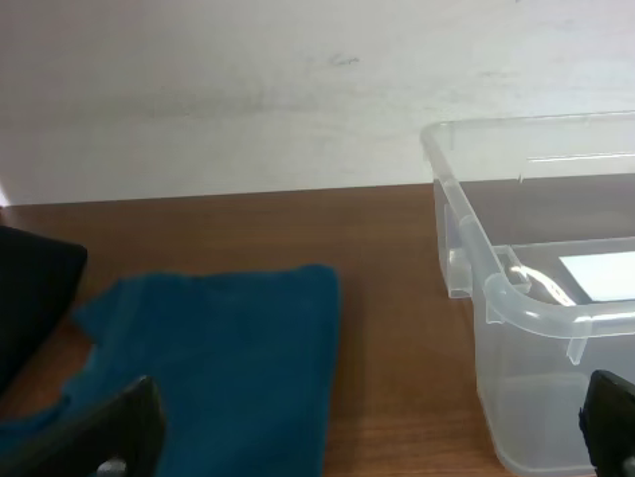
What is the remaining forward travel for the fingers to reach the black fabric at pixel x=14, y=269?
[a] 10.2in [b] 17.6in
a
Do I correct left or right to get aligned with the black fabric at pixel x=14, y=269?
[a] left [b] right
a
